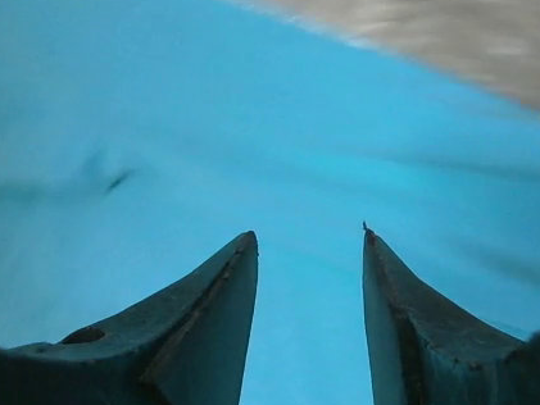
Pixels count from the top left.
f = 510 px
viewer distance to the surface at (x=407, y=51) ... 22.9 cm
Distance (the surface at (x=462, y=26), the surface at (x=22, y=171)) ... 25.6 cm
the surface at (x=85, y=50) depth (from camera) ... 28.0 cm
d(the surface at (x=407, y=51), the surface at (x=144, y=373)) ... 20.4 cm
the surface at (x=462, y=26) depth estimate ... 21.9 cm
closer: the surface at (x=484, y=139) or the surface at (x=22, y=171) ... the surface at (x=484, y=139)
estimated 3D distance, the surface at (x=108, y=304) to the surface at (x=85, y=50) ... 14.3 cm
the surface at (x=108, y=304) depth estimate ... 30.3 cm
